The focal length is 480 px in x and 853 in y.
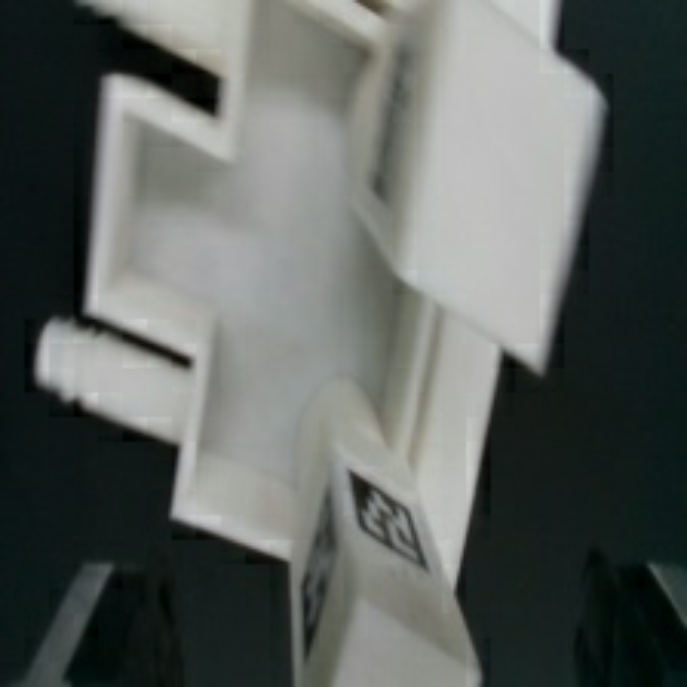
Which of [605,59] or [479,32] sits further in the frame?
[605,59]

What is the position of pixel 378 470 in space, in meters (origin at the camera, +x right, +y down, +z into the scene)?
(0.009, 0.023, 0.148)

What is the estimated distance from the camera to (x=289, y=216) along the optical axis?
17.3 centimetres

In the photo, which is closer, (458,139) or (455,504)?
(458,139)

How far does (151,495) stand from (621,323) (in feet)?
0.624

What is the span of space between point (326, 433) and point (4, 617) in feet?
0.441

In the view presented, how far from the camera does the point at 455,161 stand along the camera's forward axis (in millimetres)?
88

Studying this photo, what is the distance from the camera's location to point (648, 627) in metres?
0.070

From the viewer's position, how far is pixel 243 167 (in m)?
0.168

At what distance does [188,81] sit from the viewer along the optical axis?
16.3 cm

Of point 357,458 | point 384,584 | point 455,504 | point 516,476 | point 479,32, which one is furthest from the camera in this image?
point 516,476

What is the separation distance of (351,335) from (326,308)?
11mm

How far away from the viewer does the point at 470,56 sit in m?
0.086

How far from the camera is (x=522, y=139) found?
89 mm

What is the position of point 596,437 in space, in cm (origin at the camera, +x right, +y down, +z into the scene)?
(10.5, 2.4, 20.6)

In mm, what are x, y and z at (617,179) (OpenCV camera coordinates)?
(105, -35, 189)

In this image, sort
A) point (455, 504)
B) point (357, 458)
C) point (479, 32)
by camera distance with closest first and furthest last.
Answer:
point (479, 32) → point (357, 458) → point (455, 504)

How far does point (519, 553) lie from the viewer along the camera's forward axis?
8.25 inches

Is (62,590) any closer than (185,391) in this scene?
No

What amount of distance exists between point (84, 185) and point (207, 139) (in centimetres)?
5.4

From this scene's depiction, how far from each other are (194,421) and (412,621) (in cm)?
8.2

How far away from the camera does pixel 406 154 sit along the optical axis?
96 millimetres

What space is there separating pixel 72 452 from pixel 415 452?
0.124 metres
